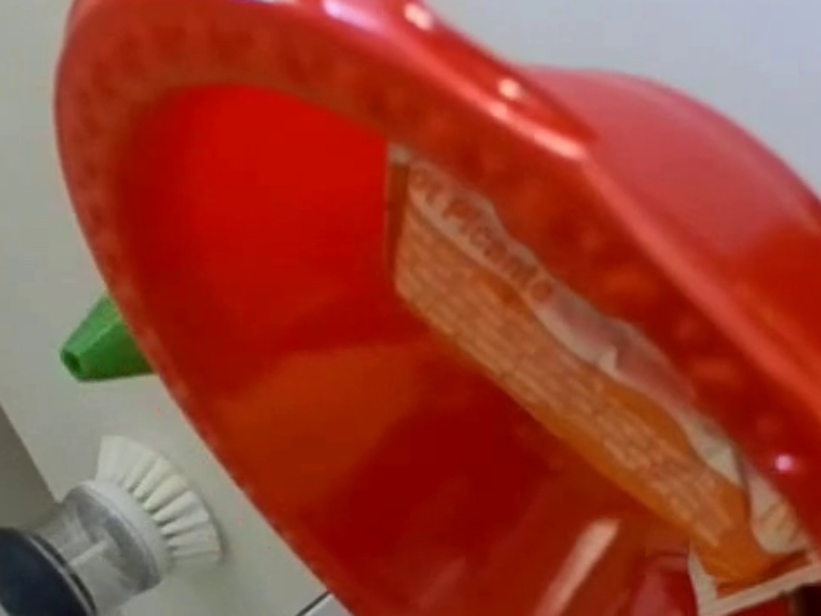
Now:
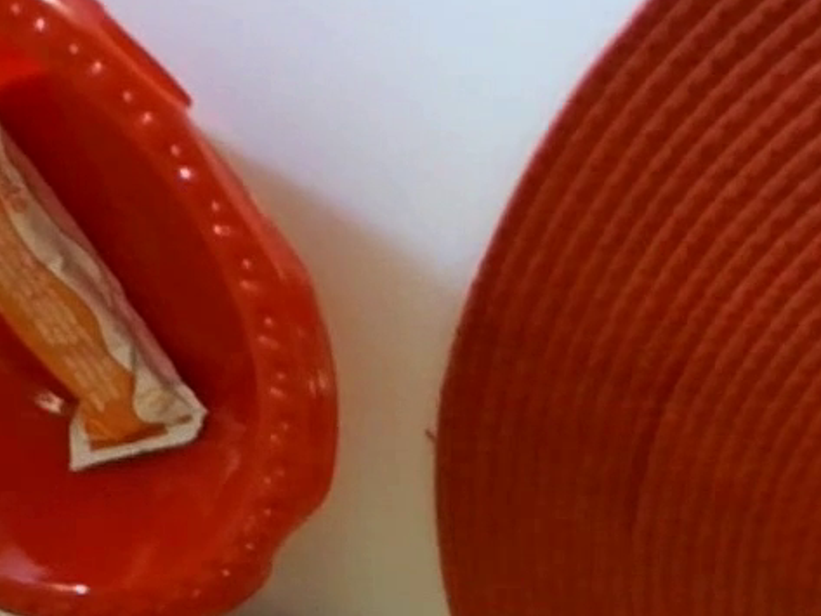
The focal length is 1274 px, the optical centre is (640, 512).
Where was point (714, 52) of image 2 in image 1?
out of view
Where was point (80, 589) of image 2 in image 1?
hidden
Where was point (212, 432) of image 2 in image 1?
hidden
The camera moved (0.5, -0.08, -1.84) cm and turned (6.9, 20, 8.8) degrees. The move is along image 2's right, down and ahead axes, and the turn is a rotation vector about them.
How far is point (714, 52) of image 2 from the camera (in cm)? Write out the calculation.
Same point in image 1: out of view, so can't triangulate
Estimated depth ≈ 22.3 cm
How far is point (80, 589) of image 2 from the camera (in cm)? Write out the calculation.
Same point in image 1: hidden, so can't triangulate
Estimated depth ≈ 28.0 cm
